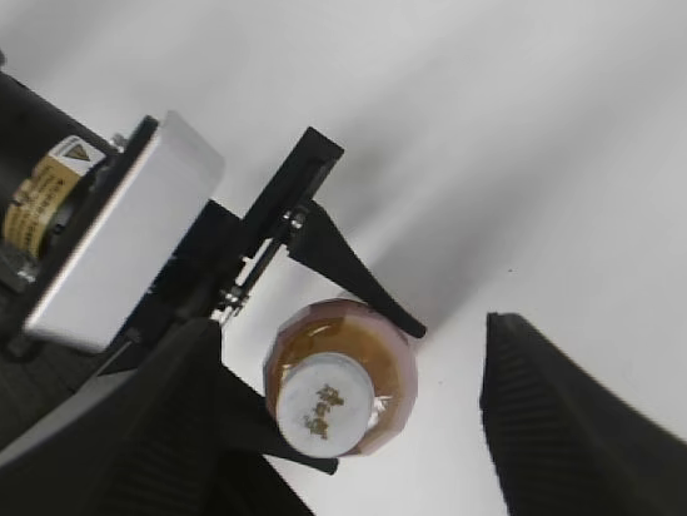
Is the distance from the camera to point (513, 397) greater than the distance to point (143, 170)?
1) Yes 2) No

2

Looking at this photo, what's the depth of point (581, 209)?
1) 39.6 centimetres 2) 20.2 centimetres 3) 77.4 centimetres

1

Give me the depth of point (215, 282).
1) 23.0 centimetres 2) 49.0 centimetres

1

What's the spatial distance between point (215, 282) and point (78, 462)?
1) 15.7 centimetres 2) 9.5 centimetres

1

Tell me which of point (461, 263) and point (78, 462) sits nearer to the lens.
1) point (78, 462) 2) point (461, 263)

1

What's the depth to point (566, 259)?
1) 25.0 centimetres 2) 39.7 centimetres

2

